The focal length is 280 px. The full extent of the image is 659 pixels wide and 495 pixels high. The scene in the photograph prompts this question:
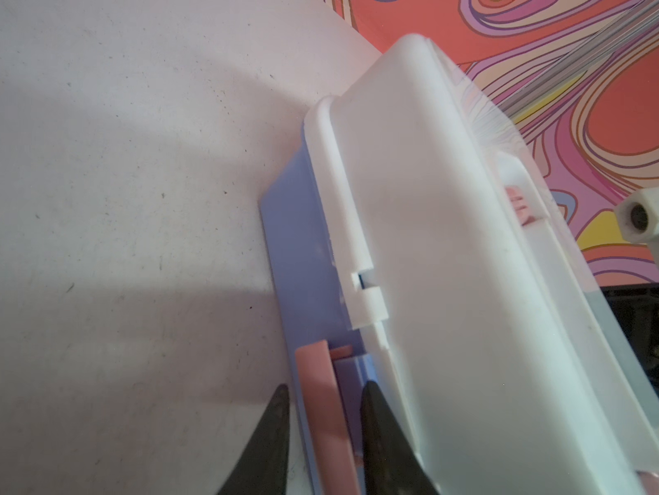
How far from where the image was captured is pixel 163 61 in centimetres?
17.7

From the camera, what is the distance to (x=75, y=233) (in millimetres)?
117

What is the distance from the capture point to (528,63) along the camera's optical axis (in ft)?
1.938

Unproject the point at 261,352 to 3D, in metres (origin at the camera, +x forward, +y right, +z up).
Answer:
(0.153, -0.038, -0.054)

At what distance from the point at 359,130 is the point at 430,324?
78 mm

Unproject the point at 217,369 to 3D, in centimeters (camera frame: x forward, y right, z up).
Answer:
(13.6, -5.5, -5.6)

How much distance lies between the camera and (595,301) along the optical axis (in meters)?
0.160

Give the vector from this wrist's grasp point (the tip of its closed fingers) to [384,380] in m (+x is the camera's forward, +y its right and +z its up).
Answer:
(0.005, 0.022, 0.005)

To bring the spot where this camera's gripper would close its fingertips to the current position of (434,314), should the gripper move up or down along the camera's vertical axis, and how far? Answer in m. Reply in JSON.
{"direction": "up", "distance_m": 0.029}

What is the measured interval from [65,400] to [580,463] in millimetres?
162

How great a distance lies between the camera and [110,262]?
122 millimetres

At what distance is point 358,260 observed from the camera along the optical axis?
0.109 metres

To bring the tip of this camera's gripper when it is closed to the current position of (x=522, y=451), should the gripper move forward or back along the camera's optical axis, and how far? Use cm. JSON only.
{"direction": "back", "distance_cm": 1.8}

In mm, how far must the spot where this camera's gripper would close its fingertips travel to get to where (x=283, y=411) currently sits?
19

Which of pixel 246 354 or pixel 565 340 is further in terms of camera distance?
pixel 246 354

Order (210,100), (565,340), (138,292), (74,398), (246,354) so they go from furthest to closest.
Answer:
(210,100) → (246,354) → (138,292) → (74,398) → (565,340)

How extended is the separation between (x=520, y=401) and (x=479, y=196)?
5.6 centimetres

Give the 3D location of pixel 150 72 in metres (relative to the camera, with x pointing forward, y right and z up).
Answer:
(0.168, -0.112, 0.102)

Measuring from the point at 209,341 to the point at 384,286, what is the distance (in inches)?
3.63

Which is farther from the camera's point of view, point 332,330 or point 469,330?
point 332,330

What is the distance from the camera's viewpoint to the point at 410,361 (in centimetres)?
9.8

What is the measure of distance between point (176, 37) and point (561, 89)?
0.770 meters

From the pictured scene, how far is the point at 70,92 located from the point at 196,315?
122mm

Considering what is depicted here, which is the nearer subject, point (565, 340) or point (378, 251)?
point (565, 340)

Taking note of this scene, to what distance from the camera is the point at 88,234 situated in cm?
12.0

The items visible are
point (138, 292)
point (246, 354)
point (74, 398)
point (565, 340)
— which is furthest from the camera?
point (246, 354)

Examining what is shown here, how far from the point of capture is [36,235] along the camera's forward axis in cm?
10.9
